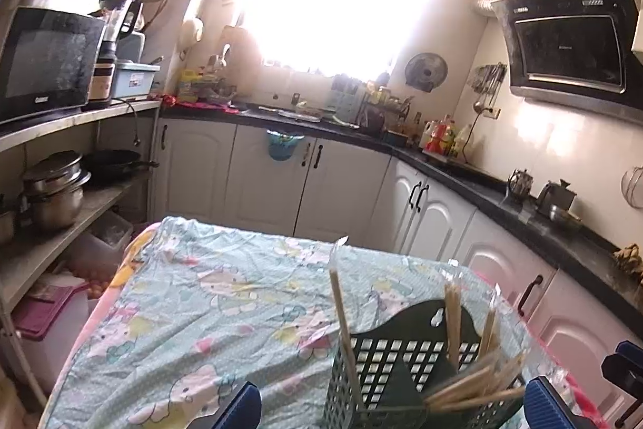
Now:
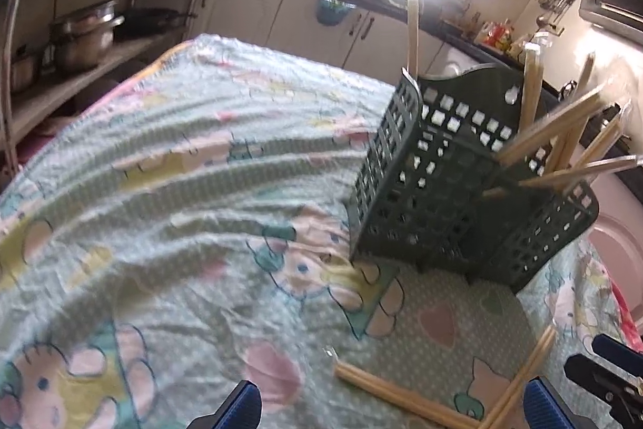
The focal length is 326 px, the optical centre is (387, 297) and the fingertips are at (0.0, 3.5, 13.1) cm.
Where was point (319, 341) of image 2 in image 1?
out of view
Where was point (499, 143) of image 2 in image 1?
[435, 355]
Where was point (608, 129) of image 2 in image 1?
[511, 364]
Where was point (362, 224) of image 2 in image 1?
out of view
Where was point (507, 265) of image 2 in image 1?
out of view
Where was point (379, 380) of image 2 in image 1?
out of view
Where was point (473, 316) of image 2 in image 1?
out of view
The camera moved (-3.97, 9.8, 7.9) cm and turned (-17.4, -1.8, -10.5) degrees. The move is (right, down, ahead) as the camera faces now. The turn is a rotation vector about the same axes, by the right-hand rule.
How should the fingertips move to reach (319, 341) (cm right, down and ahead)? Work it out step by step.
In image 1: out of view, so can't triangulate
Depth ≈ 17.6 cm
Right of the camera = (x − centre x) × depth ÷ focal length = (319 − 387) × 17.6 ÷ 326 = -3.7 cm
Down from the camera = (y − centre y) × depth ÷ focal length = (341 − 297) × 17.6 ÷ 326 = 2.4 cm
From the fingertips = (right, down, depth) − fingertips = (-3.7, 2.4, 17.6) − (0.0, 3.5, 13.1) = (-3.7, -1.1, 4.5) cm
Between the fingers? no
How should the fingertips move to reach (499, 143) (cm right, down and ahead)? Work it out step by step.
In image 1: (435, 355)
Lens distortion: too large to triangulate
Depth ≈ 23.8 cm
Right of the camera ≈ 9.3 cm
Down from the camera ≈ -12.9 cm
From the fingertips = (right, down, depth) − fingertips = (9.3, -12.9, 23.8) − (0.0, 3.5, 13.1) = (9.3, -16.4, 10.7) cm
Between the fingers? no
